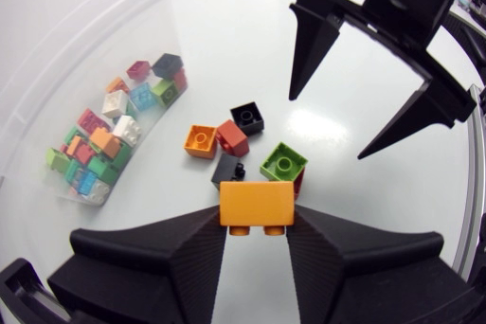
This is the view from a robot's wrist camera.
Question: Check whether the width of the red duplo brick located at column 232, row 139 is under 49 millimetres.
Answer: yep

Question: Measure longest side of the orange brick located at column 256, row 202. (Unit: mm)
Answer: 31

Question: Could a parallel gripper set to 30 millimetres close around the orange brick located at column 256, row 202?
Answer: yep

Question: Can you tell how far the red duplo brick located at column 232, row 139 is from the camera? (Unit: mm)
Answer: 221

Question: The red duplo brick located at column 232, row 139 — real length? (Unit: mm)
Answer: 40

